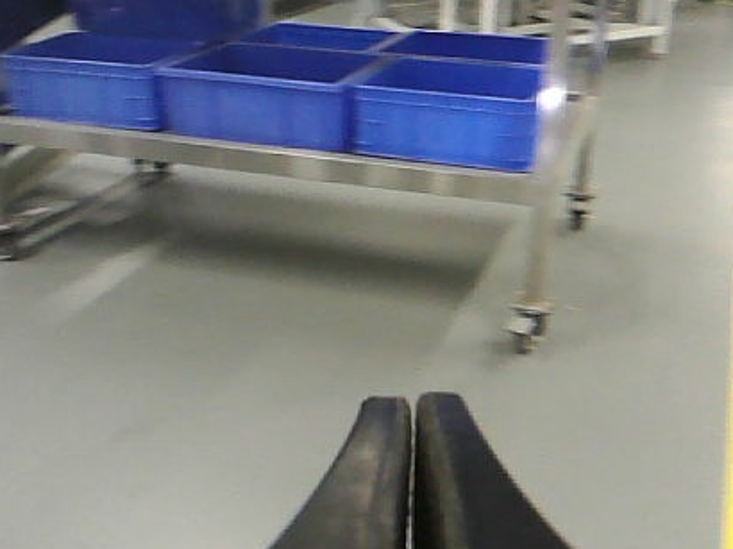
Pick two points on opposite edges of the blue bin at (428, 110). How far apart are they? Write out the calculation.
True size ~ 40.7 cm
Edges: (357, 104), (536, 120)
Size in pixels = sqrt((536 - 357)**2 + (120 - 104)**2) = 180 px
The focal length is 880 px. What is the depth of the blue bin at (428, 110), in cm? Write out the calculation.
Depth = focal length * true size / size in pixels = 880 * 40.7 / 180 = 199.0 cm
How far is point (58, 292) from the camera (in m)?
2.225
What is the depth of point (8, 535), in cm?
143.5
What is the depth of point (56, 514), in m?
1.482
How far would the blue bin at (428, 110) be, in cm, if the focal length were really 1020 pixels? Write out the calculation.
Depth = focal length * true size / size in pixels = 1020 * 40.7 / 180 = 230.6 cm
